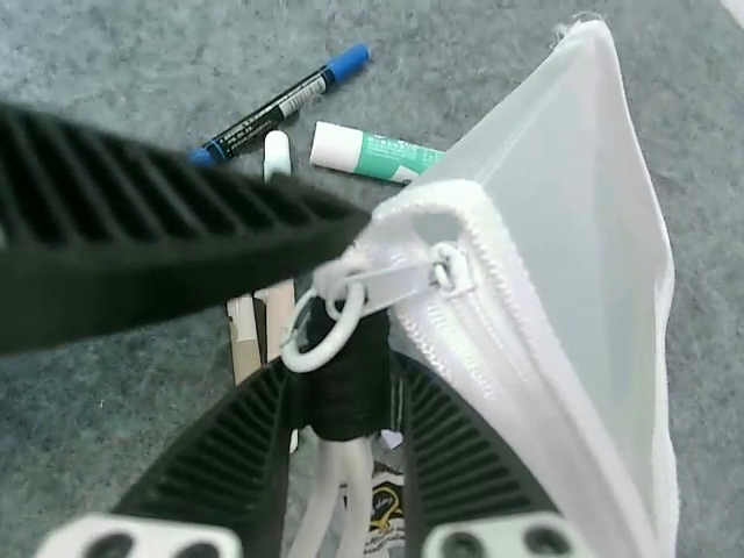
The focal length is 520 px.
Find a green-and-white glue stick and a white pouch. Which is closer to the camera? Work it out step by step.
Green-and-white glue stick: at (347, 150), depth ≈ 24.1 cm
White pouch: at (559, 394), depth ≈ 13.5 cm
Comparison: 13.5 < 24.1
Closer: white pouch
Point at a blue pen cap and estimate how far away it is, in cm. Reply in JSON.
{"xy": [350, 63], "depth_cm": 26.4}
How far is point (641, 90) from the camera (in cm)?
31.5
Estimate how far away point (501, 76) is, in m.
0.293
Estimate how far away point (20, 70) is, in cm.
23.6
